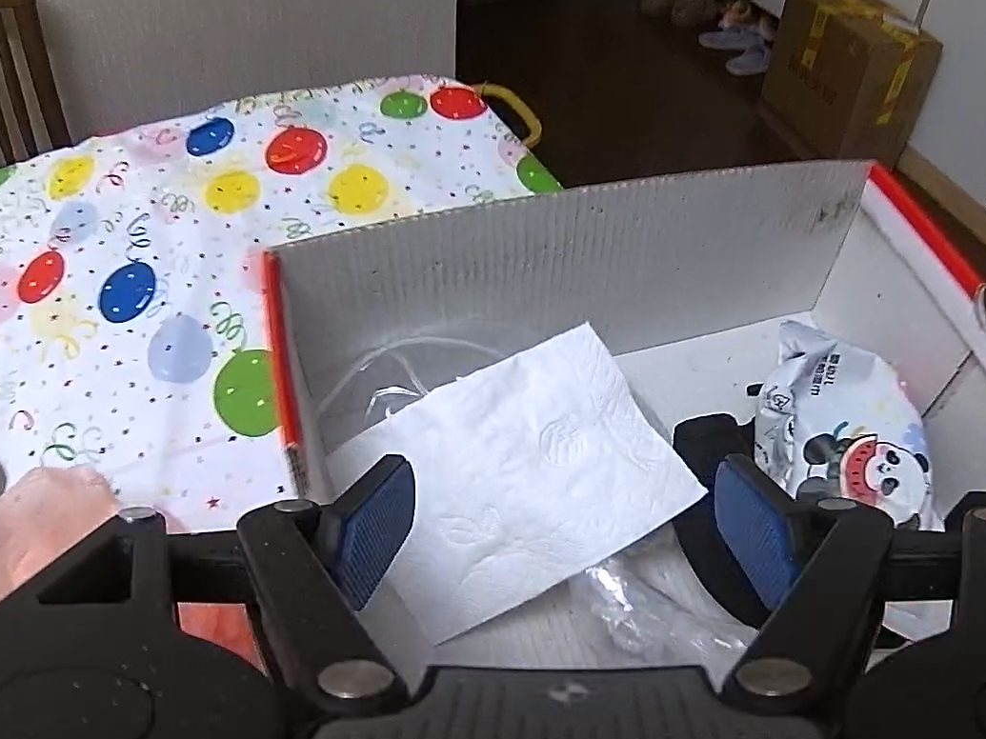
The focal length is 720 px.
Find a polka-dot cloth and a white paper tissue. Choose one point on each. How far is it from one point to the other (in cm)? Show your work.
Polka-dot cloth: pixel (67, 306), depth ≈ 33.1 cm
White paper tissue: pixel (537, 461), depth ≈ 25.3 cm
Offset across the image ≈ 27.6 cm
Depth offset = 33.1 − 25.3 = 7.8 cm
Total distance = √(offset across the image² + depth offset²) = √(27.6² + 7.8²) = 28.7 cm
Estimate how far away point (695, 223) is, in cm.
30.2
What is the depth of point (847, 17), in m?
1.500
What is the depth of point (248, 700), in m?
0.051
